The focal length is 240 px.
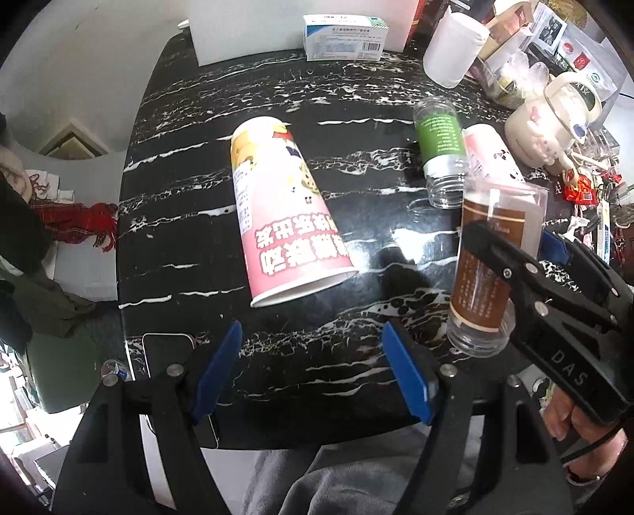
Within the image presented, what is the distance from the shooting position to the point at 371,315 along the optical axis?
23.3 cm

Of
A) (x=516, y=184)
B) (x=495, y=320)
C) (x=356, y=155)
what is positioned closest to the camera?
(x=495, y=320)

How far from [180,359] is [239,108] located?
314 mm

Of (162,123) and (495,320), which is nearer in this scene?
(495,320)

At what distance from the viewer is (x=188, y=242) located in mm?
242

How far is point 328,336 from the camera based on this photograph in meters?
0.23

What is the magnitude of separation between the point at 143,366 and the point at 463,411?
312mm

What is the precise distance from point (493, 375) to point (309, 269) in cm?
28.7

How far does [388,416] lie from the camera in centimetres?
21.5

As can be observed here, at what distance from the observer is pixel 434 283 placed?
0.783 feet

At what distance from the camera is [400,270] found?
240 mm

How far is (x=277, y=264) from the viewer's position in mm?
156

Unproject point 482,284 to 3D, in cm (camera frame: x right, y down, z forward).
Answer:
(10.1, 1.9, 11.9)

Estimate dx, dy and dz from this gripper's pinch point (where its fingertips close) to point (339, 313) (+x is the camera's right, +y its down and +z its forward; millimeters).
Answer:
(27, 24, 103)

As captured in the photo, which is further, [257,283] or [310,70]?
[310,70]

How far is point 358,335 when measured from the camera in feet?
0.75

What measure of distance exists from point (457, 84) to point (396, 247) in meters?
0.34

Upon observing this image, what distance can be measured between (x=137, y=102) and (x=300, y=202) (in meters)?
0.75

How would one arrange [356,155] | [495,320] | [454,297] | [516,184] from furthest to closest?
[356,155] → [516,184] → [454,297] → [495,320]

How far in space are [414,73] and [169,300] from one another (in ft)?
1.57

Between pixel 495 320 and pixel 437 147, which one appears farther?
pixel 437 147

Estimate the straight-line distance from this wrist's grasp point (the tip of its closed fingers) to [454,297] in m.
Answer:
0.10

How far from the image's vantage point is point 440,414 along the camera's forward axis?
0.06 metres

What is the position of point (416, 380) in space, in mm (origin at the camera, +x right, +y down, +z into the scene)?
(38, 47, 75)

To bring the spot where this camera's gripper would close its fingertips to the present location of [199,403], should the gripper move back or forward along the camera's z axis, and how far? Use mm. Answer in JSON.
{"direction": "back", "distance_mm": 68}

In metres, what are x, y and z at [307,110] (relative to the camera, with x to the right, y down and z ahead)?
(-0.007, -0.181, 0.271)

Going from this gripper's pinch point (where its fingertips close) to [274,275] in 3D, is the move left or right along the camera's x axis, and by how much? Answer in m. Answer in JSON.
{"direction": "left", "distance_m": 0.025}
